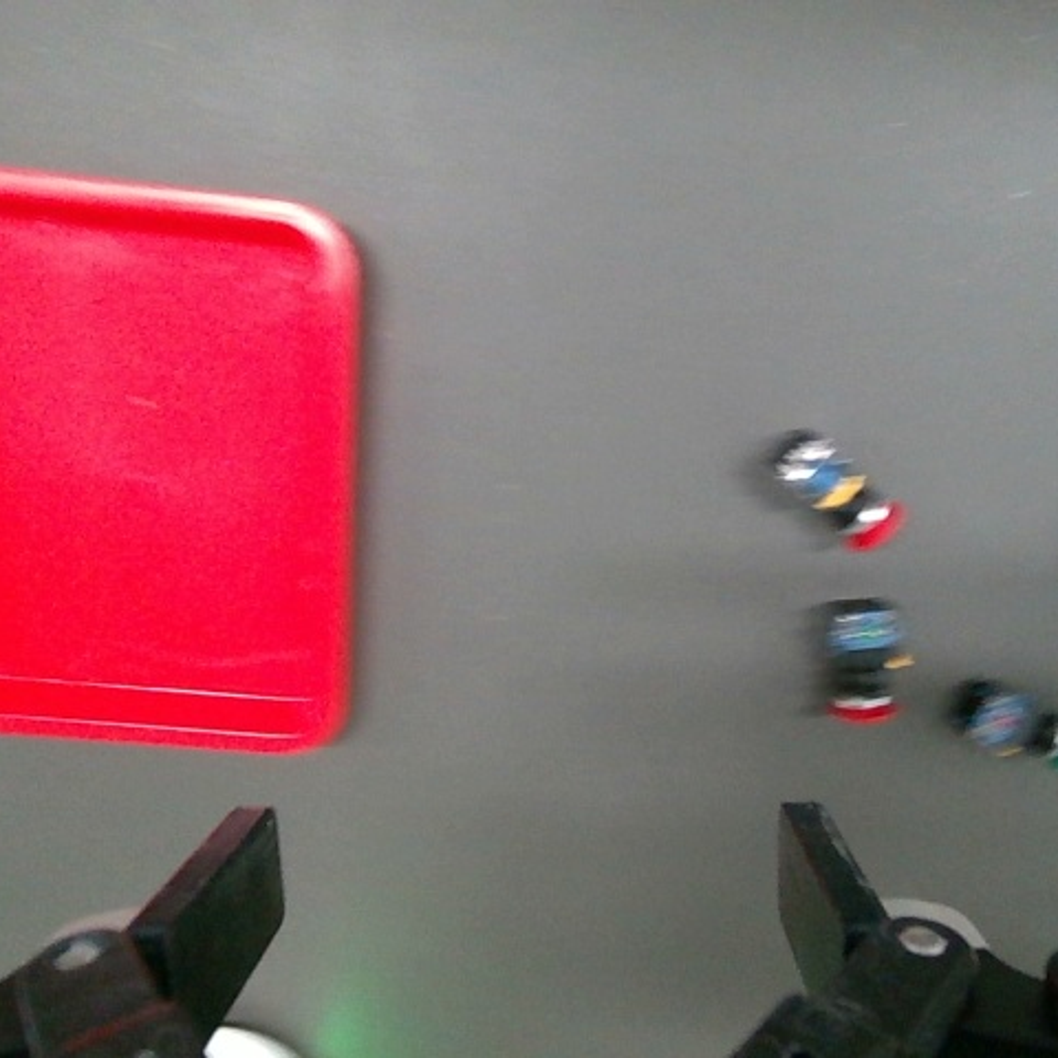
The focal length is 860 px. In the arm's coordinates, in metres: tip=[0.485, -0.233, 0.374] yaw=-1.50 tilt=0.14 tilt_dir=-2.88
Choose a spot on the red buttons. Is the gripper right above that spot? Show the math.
Red buttons: at (836, 488)
Spot straight below the gripper: (552, 504)
Offset right in the picture ≈ 0.167 m
Offset up in the picture ≈ 0.011 m
Picture right, in the arm's axes = (cos(yaw), sin(yaw)) = (cos(-1.50), sin(-1.50)) = (0.071, -0.997)
Picture up, in the arm's axes = (-sin(yaw), cos(yaw)) = (0.997, 0.071)
Move = offset right × picture right + offset up × picture up = 0.167 × (0.071, -0.997) + 0.011 × (0.997, 0.071) = (0.023, -0.166) m
Goal = tip + move = (0.485, -0.233) + (0.023, -0.166) = (0.508, -0.399) m
Length of the move = √(0.023² + (-0.166)²) = 0.168 m
Lined up (within 0.02 m)? 0.168 ≥ 0.02, so no
